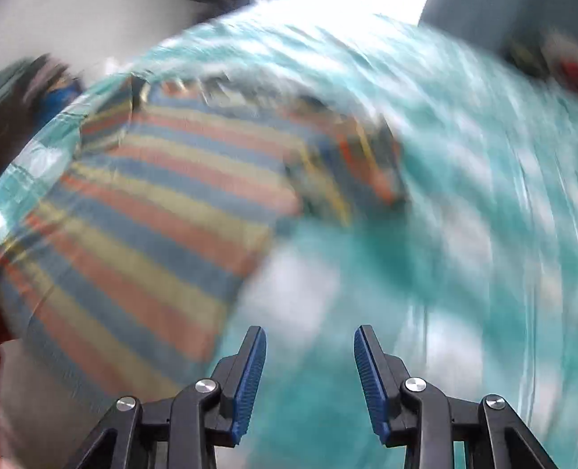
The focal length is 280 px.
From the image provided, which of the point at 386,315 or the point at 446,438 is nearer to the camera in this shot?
the point at 446,438

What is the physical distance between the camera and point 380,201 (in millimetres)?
298

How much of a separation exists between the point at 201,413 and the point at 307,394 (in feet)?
0.502

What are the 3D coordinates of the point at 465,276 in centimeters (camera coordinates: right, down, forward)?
(19.5, 4.2, 25.9)

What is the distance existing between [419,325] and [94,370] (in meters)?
0.305

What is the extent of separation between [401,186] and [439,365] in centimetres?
21.0

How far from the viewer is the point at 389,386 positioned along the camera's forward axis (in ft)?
0.236

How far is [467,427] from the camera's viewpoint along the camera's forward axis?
5.3cm

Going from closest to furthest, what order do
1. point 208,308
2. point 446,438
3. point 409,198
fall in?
point 446,438, point 208,308, point 409,198

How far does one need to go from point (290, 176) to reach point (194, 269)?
5.92 inches

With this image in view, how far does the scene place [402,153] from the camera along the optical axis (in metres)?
0.352

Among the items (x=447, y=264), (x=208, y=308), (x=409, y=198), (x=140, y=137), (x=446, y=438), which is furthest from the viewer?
(x=140, y=137)

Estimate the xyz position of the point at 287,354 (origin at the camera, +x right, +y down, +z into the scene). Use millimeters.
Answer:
(-2, 95, 206)

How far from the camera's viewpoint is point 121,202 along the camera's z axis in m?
0.281

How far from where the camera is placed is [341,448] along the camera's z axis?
16.5 cm

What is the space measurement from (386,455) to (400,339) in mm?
104

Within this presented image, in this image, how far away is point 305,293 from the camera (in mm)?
236

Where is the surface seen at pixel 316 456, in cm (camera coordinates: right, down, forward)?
(1.9, 17.0, 16.1)

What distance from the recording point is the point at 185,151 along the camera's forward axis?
0.331 m

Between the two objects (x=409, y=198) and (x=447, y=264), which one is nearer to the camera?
(x=447, y=264)

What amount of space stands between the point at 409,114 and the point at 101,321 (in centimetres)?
52.3

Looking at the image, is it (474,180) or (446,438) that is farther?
(474,180)

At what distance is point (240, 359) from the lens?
0.090 meters
